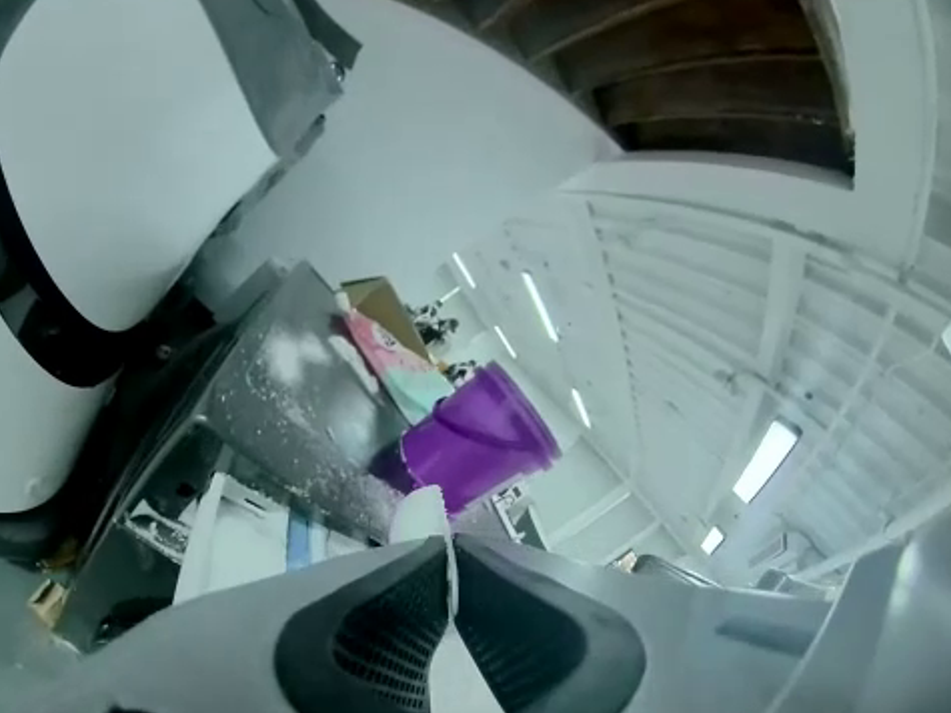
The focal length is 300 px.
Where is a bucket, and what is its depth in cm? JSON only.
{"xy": [483, 435], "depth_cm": 33.7}
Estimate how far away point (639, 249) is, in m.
1.967
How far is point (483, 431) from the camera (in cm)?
33.7
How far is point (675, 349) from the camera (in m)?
2.273
